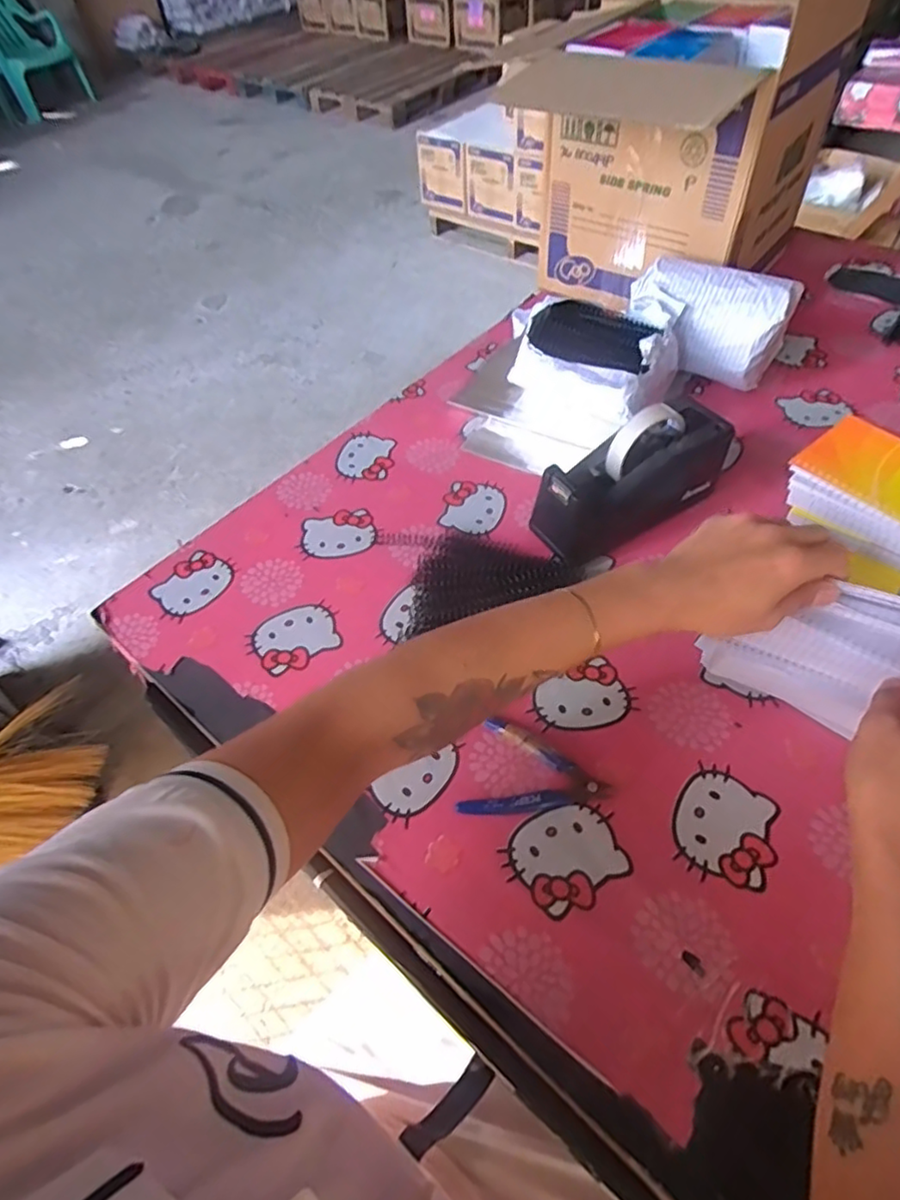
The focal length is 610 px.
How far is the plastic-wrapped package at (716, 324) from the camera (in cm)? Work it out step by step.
Opposite edges: (630, 289), (783, 341)
Real span ≈ 20.2 cm
Span in the image = √((783 − 630)² + (341 − 289)²) = 162 px
Distance = focal length × real span / span in the image = 610 × 20.2 / 162 = 76.1 cm
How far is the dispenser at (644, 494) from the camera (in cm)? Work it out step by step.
Opposite edges: (535, 536), (725, 420)
Real span ≈ 22.7 cm
Span in the image = √((725 − 535)² + (536 − 420)²) = 223 px
Distance = focal length × real span / span in the image = 610 × 22.7 / 223 = 62.1 cm
